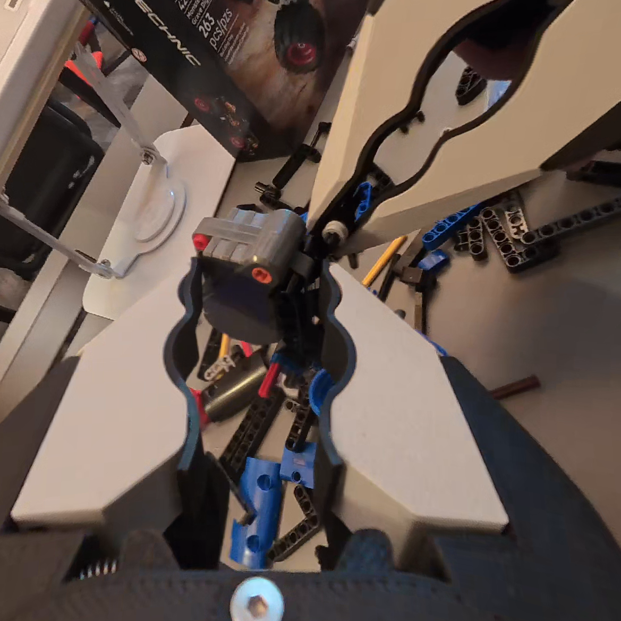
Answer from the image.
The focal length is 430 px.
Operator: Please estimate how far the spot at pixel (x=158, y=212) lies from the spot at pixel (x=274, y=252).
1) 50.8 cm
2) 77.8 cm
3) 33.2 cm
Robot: 3) 33.2 cm
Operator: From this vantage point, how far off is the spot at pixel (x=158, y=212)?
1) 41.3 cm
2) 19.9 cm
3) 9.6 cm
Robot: 1) 41.3 cm
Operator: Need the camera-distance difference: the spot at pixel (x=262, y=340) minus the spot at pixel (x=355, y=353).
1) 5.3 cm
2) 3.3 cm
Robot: 1) 5.3 cm
